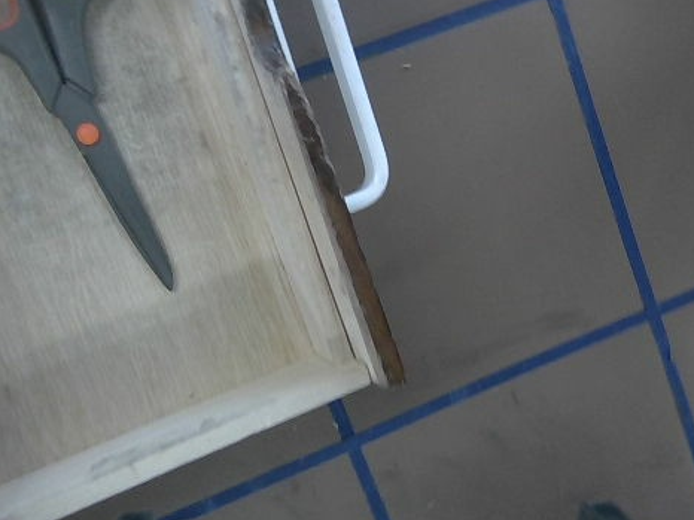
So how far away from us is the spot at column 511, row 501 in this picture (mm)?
501 millimeters
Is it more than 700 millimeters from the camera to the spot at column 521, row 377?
no
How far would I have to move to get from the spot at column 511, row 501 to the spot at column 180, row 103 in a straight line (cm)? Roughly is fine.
36 centimeters
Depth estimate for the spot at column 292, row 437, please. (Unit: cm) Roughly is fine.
46 centimeters
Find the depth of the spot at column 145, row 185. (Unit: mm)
320 millimeters
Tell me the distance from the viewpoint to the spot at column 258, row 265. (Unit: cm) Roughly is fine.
34 centimeters
